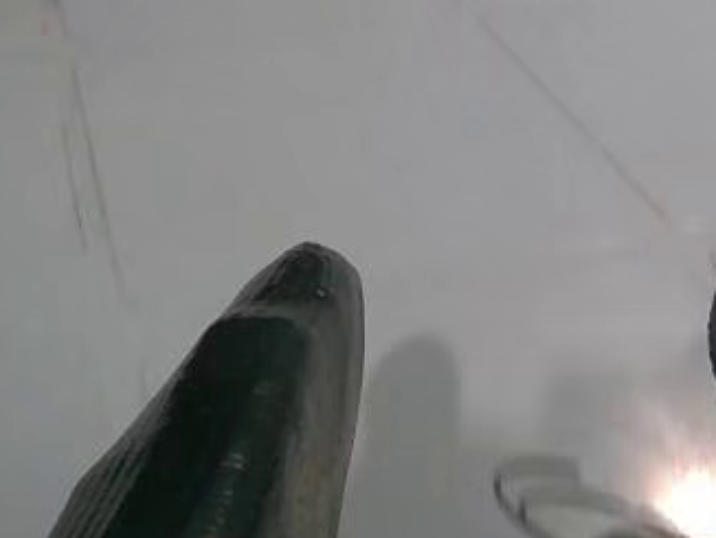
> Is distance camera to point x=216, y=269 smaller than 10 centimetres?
No
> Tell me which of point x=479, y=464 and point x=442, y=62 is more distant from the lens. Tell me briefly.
Point x=442, y=62 lies farther out.
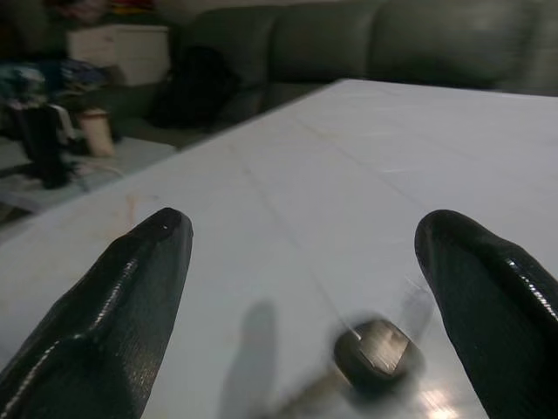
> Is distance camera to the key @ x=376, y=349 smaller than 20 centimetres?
Yes
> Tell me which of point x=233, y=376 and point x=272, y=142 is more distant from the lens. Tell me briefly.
Point x=272, y=142 lies farther out.
